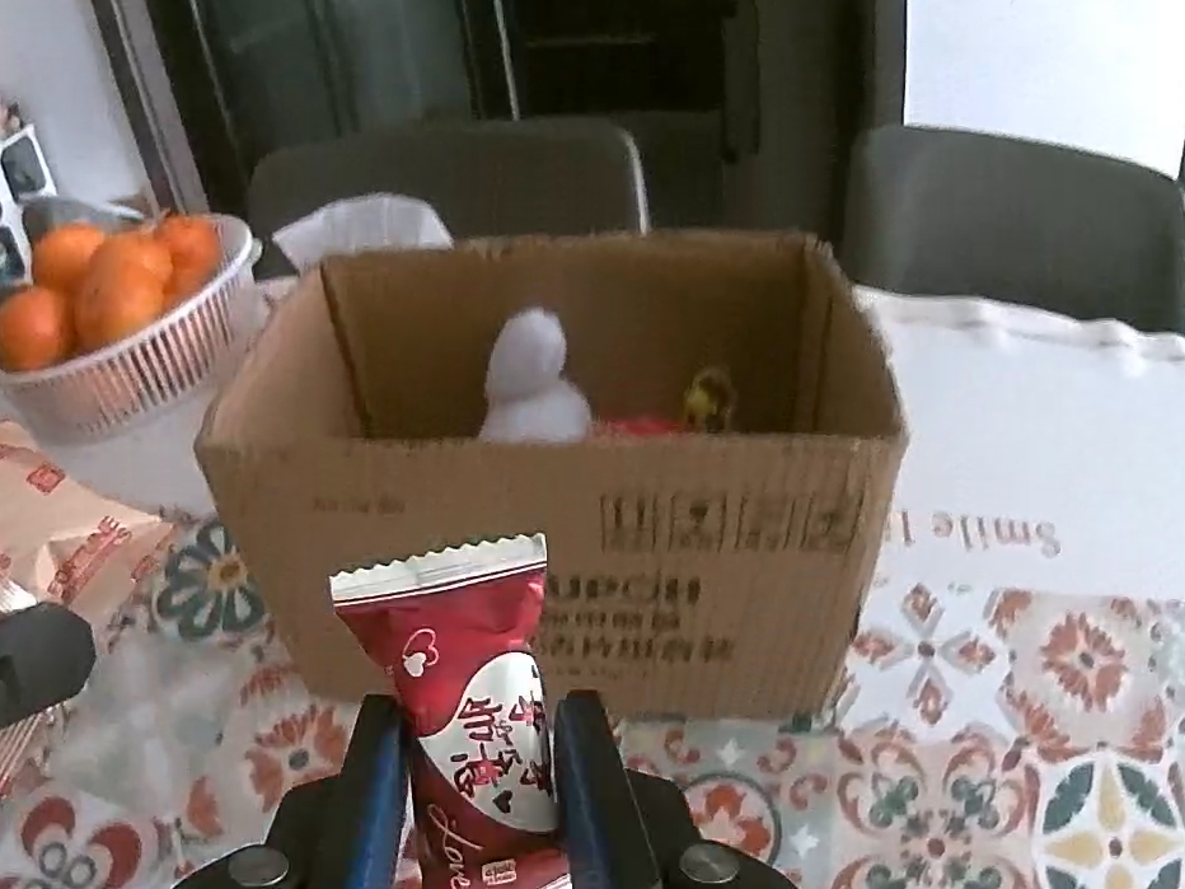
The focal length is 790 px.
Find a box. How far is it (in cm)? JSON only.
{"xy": [708, 564], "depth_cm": 24.8}
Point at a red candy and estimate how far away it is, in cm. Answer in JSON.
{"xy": [448, 622], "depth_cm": 11.9}
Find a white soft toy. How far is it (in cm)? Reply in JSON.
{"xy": [532, 403], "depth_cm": 35.6}
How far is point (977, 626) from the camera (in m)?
0.324
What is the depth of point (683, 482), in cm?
22.6
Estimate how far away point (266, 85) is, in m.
1.491
